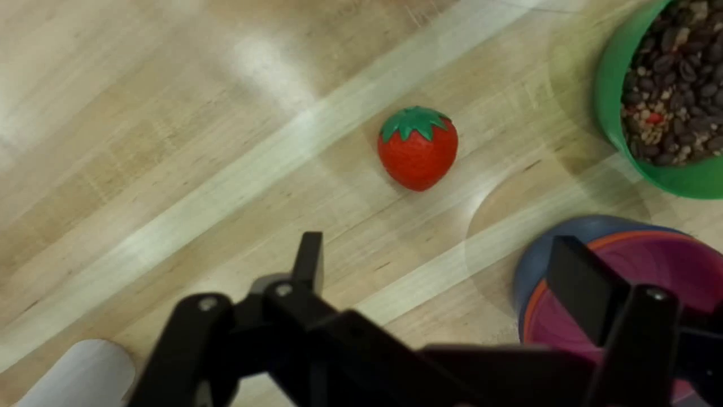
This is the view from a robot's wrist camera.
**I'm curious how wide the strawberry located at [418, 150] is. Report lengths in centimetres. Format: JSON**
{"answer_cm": 4.4}

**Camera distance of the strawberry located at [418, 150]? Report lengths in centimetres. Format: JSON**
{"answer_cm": 21.9}

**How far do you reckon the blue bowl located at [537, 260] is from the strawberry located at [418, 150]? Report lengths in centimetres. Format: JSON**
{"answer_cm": 11.8}

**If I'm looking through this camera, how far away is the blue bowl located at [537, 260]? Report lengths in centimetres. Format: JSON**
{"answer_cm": 26.9}

